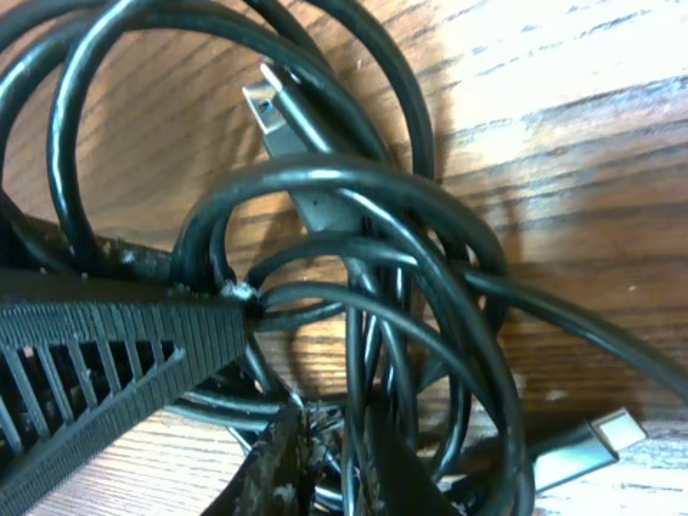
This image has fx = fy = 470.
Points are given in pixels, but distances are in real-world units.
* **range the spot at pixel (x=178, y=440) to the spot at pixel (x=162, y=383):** 9 centimeters
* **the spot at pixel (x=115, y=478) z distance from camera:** 20 centimeters
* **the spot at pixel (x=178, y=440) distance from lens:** 17 centimeters
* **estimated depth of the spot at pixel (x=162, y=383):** 10 centimeters
